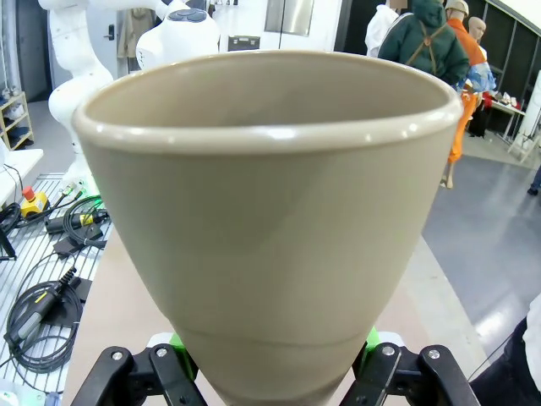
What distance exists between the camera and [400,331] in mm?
473

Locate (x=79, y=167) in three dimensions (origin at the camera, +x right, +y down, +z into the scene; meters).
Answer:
(-0.592, -0.144, 0.809)

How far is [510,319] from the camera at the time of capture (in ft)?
4.834

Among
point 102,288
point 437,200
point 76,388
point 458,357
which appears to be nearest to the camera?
point 76,388

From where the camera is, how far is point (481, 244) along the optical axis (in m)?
2.021

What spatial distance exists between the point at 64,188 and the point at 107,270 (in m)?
0.501

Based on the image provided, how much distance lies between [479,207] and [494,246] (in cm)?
54.2

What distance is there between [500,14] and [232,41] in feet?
13.279

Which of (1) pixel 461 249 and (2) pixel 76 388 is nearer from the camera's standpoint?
(2) pixel 76 388

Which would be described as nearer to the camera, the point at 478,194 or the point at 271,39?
the point at 478,194

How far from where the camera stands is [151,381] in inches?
3.39

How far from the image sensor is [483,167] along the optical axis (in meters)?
3.188

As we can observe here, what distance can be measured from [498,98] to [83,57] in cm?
546.0

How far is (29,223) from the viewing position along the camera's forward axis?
0.715 m

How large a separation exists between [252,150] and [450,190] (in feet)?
10.123

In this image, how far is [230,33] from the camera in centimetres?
332.0

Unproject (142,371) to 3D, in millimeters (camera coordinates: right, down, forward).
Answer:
(-42, 52, 85)

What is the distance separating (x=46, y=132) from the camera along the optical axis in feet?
8.942

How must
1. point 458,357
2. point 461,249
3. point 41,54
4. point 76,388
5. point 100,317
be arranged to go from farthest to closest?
point 41,54 > point 461,249 > point 458,357 > point 100,317 > point 76,388

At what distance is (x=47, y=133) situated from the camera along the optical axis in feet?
8.888

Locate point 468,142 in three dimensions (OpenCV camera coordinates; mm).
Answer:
(2898, -1050, 3784)

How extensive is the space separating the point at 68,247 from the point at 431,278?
1.877 metres

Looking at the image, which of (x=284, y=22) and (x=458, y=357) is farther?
(x=284, y=22)
